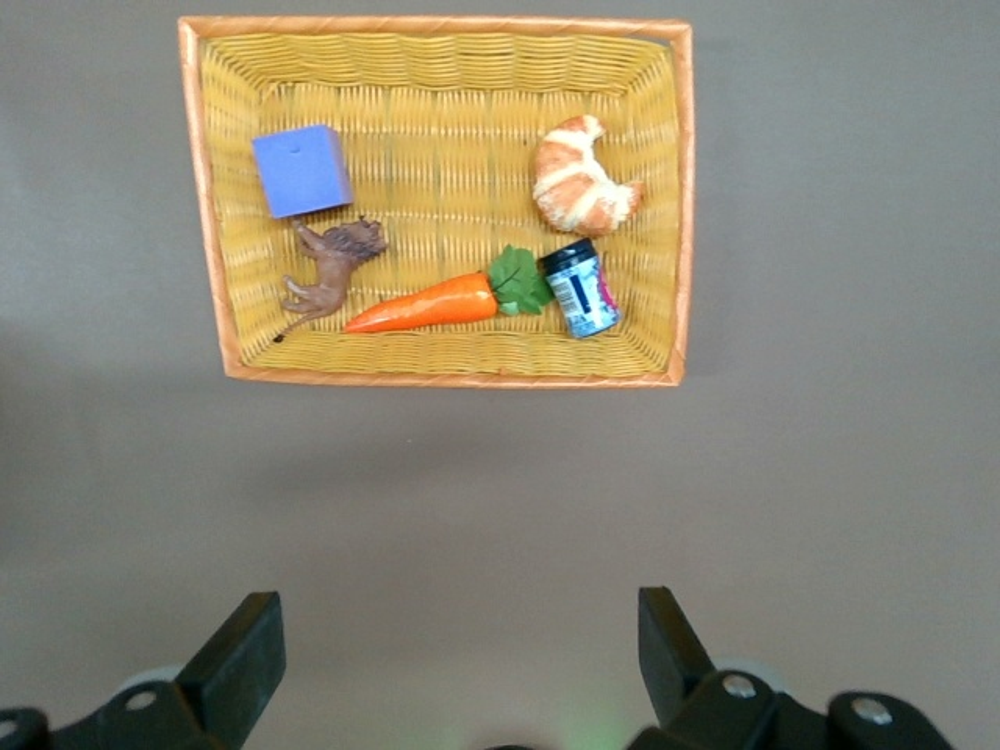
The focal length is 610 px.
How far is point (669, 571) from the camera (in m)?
0.612
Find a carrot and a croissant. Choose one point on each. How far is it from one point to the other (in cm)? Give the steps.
Carrot: pixel (463, 297), depth ≈ 53.0 cm
Croissant: pixel (582, 202), depth ≈ 49.9 cm
Offset in the image plane ≈ 12.5 cm
Depth offset = 53.0 - 49.9 = 3.1 cm
Straight-line distance = sqrt(offset in the image plane^2 + depth offset^2) = sqrt(12.5^2 + 3.1^2) = 12.9 cm
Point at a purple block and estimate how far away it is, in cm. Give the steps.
Location: (300, 163)
Edges: (261, 181), (342, 160)
Size in the image = sqrt((342 - 261)^2 + (181 - 160)^2) = 84 px
True size ≈ 6.7 cm
Depth = focal length * true size / size in the image = 610 * 6.7 / 84 = 48.7 cm
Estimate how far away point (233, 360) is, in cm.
51.0
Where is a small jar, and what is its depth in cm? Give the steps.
Location: (574, 274)
Edges: (564, 249), (600, 332)
Size in the image = sqrt((600 - 564)^2 + (332 - 249)^2) = 90 px
True size ≈ 7.7 cm
Depth = focal length * true size / size in the image = 610 * 7.7 / 90 = 52.2 cm
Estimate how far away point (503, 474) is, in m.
0.591
